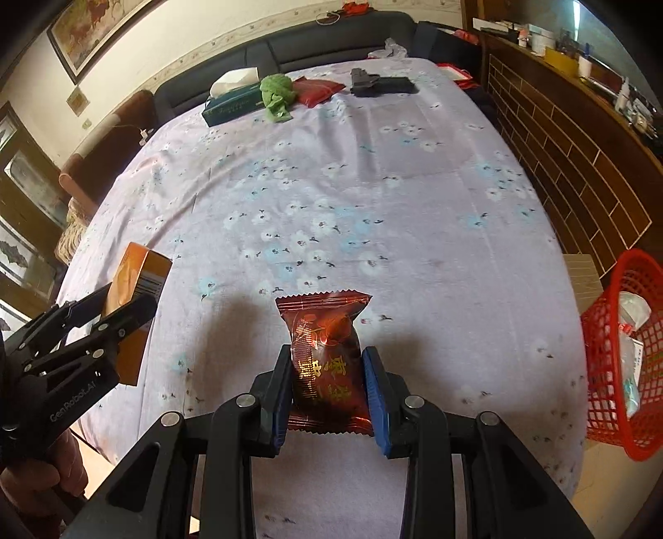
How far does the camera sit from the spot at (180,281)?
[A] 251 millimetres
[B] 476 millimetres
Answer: A
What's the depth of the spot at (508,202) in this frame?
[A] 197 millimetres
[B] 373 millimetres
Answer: A
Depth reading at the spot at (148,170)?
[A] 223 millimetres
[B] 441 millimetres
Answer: B
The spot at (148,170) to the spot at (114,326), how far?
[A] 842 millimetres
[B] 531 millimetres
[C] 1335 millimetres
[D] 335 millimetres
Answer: B
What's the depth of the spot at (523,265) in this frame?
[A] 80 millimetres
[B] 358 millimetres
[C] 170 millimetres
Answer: C
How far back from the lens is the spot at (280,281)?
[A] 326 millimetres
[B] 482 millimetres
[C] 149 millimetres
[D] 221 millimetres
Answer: D
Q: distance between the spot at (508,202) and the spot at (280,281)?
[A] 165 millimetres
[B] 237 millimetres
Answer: B
